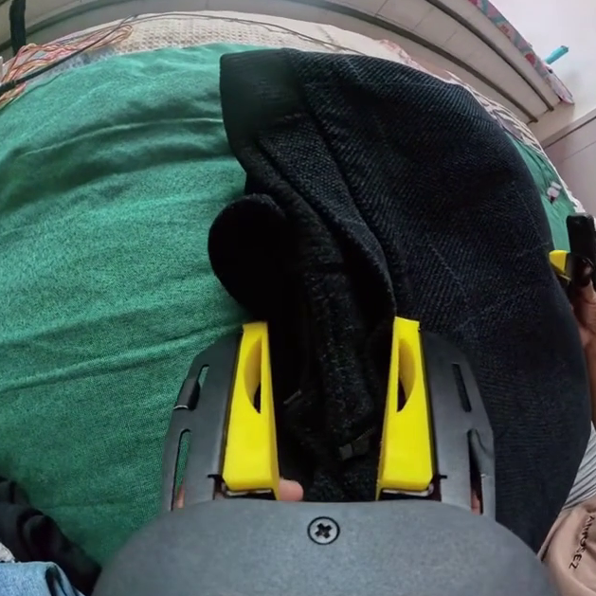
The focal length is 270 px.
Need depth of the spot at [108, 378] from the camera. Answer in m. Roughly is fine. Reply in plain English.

About 0.14 meters from the camera.

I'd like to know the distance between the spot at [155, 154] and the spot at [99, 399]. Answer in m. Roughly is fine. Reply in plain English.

About 0.19 meters apart.

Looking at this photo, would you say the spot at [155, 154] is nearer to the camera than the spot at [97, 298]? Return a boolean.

False

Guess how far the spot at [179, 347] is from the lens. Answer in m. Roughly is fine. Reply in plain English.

Around 0.16 meters.

